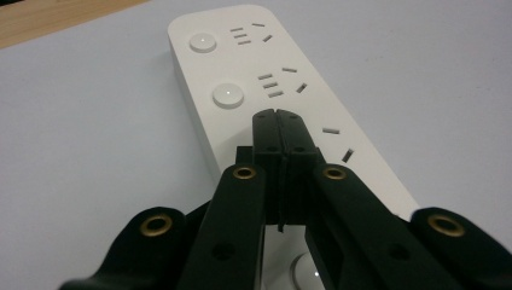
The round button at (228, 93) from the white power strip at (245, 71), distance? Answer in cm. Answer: 2.0 cm
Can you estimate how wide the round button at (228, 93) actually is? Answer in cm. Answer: 1.5 cm
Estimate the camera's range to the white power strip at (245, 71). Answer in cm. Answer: 14.1 cm
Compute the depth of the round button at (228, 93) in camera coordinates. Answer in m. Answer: 0.129 m
